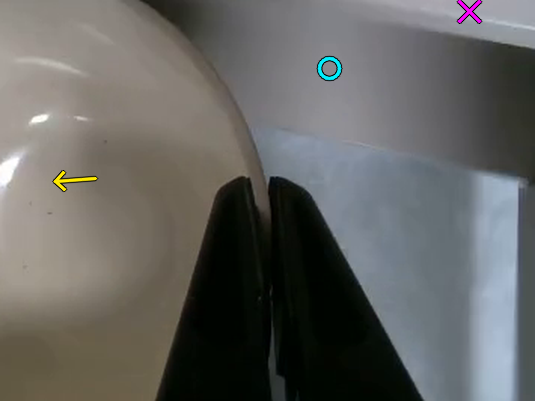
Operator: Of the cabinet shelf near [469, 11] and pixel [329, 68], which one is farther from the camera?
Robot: Pixel [329, 68].
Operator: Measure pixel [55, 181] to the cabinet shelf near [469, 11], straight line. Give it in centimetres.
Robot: About 19.1 centimetres.
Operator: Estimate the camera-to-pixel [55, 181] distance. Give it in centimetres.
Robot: About 18.7 centimetres.
